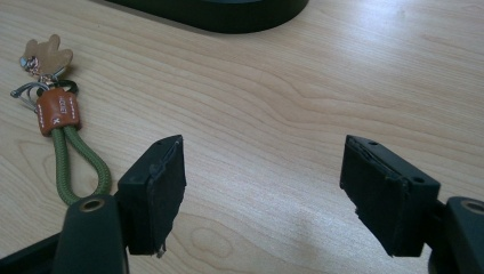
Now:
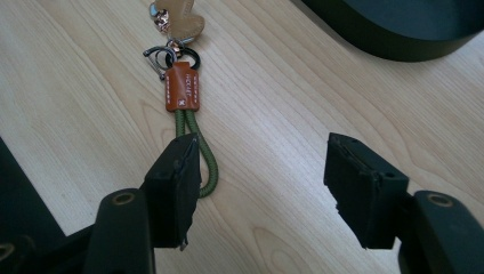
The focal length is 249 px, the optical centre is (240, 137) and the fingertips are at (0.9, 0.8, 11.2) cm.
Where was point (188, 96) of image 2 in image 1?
[64, 114]
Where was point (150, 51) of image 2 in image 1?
[19, 91]
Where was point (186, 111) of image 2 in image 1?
[64, 128]
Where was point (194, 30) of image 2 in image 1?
[64, 61]
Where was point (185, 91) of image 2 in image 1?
[59, 111]
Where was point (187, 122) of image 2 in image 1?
[69, 140]
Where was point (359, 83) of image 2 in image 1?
[232, 56]
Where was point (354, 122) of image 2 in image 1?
[239, 85]
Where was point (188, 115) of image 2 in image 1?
[68, 132]
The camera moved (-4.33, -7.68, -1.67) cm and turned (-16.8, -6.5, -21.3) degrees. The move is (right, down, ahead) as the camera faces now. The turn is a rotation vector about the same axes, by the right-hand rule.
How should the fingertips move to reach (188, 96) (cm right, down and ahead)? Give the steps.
Same point in image 1: (64, 114)
Lens distortion: small
Corrected for the turn = (64, 114) rotated by (16.8, 6.5, 21.3) degrees = (121, -20)
Disparity in y = -20 - 96 = -116 px
Pixels from centre = -20 - 137 = -157 px
Depth = (focal length · move down - pixels from centre · move ahead) / disparity = (249 · (-7.68) - (-157) · (-1.67)) / (-116) = (-1912.32 - 262.19) / (-116) = -2174.51 / (-116) = 18.7 cm
Right of the camera = (x - centre x) · depth / focal length = (188 - 240) · 18.7 / 249 = -3.9 cm
Down from the camera = (y - centre y) · depth / focal length = (96 - 137) · 18.7 / 249 = -3.1 cm
From the fingertips = (right, down, depth) - fingertips = (-3.9, -3.1, 18.7) - (0.9, 0.8, 11.2) = (-4.8, -3.9, 7.5) cm
If I closed now, would that point be between the fingertips? no
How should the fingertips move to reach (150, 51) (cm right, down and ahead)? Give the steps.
Same point in image 1: (19, 91)
Lens distortion: small
Corrected for the turn = (19, 91) rotated by (16.8, 6.5, 21.3) degrees = (83, -62)
Disparity in y = -62 - 51 = -113 px
Pixels from centre = -62 - 137 = -199 px
Depth = (focal length · move down - pixels from centre · move ahead) / disparity = (249 · (-7.68) - (-199) · (-1.67)) / (-113) = (-1912.32 - 332.33) / (-113) = -2244.65 / (-113) = 19.9 cm
Right of the camera ≈ -7.3 cm
Down from the camera ≈ -6.9 cm
From the fingertips = (right, down, depth) - fingertips = (-7.3, -6.9, 19.9) - (0.9, 0.8, 11.2) = (-8.2, -7.7, 8.7) cm
If I closed now, would that point be between the fingertips? no
